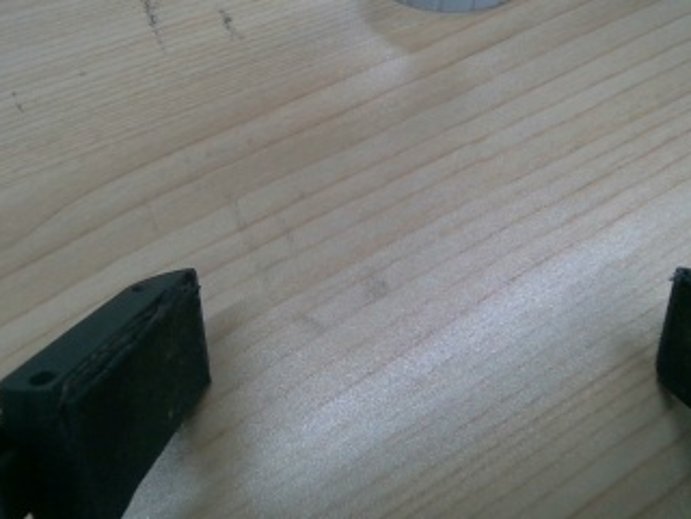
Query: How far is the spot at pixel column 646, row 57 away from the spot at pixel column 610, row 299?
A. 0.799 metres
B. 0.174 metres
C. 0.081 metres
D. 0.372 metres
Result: C
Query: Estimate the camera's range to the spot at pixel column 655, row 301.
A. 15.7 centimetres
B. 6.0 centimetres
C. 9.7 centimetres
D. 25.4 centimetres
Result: C
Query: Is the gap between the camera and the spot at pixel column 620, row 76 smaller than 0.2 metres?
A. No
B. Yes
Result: B
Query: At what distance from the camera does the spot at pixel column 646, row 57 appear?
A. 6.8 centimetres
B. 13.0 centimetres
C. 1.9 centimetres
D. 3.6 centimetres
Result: B
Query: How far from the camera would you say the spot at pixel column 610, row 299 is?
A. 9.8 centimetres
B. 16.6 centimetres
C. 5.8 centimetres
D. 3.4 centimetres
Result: A
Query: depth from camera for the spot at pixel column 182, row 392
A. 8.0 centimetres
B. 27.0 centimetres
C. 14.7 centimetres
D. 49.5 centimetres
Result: A
